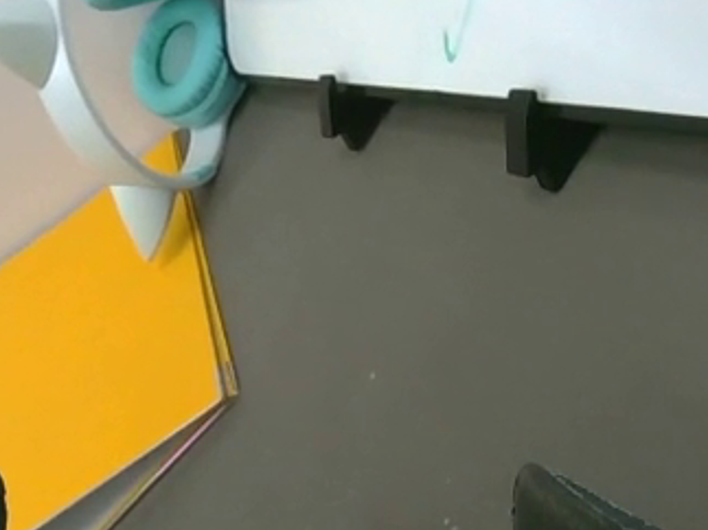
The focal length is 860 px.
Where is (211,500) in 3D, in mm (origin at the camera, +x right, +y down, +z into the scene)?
(-70, 116, 410)

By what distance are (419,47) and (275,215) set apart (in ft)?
0.485

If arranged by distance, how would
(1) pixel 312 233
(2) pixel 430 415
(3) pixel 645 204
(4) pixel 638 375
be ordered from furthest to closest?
(1) pixel 312 233, (2) pixel 430 415, (3) pixel 645 204, (4) pixel 638 375

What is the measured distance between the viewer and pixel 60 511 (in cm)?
44.4

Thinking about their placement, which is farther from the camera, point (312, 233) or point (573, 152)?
point (312, 233)

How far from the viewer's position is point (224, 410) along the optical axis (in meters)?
0.439

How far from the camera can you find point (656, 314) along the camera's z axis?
281 millimetres

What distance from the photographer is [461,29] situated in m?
0.363

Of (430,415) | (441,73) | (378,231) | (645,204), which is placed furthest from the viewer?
(378,231)

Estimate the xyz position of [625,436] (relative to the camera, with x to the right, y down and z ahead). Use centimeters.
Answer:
(8.3, 5.3, 26.6)

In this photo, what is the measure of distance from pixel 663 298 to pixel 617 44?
0.271 ft

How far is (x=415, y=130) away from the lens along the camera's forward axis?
43.3 centimetres

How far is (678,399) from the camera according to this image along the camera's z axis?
25.9 cm

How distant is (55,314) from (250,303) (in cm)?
19.6

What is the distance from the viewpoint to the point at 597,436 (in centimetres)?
27.3

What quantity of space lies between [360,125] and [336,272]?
0.273ft

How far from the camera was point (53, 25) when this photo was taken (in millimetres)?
471

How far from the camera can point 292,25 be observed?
0.495 m

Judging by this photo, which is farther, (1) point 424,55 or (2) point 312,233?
(2) point 312,233

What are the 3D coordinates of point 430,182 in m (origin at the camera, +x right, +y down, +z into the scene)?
(0.034, -0.037, 0.403)

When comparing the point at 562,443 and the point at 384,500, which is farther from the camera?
the point at 384,500

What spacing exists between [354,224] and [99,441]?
18.8 centimetres

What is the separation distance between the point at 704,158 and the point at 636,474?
0.359 ft
